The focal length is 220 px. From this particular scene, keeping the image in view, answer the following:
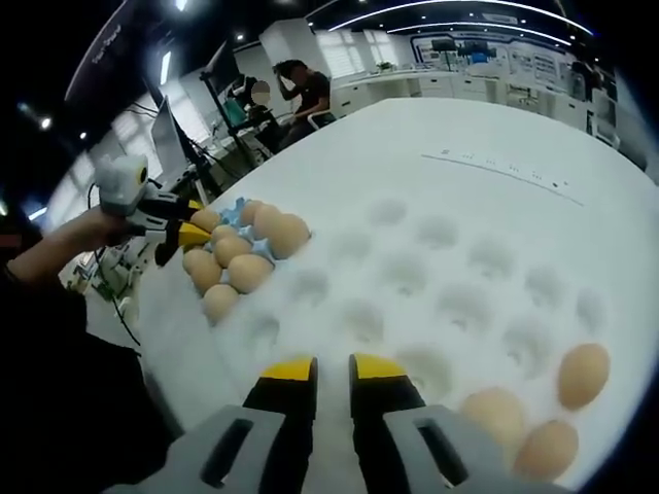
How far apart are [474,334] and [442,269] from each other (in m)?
0.055

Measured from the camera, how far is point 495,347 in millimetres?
93

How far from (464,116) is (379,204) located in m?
0.504

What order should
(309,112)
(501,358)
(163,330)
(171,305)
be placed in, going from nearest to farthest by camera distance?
(501,358)
(163,330)
(171,305)
(309,112)

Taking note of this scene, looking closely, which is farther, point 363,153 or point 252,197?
point 252,197

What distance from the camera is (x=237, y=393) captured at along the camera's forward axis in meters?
0.151

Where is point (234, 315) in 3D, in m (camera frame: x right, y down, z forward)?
(-0.089, 0.055, 0.174)

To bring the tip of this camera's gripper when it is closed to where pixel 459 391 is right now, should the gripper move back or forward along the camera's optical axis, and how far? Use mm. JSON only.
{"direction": "back", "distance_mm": 41}

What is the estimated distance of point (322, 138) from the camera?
58.1 centimetres

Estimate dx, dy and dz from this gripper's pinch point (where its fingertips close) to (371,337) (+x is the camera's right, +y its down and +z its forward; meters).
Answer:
(0.012, -0.003, 0.001)

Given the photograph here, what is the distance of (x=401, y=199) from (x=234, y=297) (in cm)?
19.1

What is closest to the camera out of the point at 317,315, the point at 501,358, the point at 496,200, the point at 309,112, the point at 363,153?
the point at 501,358

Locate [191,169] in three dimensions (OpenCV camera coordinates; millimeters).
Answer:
(-399, -239, 477)

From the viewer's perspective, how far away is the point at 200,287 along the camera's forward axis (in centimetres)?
20.5

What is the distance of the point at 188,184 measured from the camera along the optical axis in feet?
1.752

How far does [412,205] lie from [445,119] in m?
0.444

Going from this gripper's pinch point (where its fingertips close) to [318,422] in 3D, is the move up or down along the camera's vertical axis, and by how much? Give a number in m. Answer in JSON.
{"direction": "down", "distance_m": 0.043}

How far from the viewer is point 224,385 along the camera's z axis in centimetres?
15.9

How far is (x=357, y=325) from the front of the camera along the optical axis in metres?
0.138

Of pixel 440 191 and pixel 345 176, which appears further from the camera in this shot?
pixel 345 176

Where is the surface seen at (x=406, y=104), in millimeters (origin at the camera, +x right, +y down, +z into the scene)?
(278, -576, 653)

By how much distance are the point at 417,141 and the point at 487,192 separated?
0.723 feet

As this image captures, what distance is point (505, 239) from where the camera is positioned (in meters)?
0.139

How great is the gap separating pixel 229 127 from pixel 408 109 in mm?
1469

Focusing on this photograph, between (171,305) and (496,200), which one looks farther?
(171,305)

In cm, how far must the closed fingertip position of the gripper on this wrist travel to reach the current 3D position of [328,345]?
1.6

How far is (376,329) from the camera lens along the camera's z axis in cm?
13.1
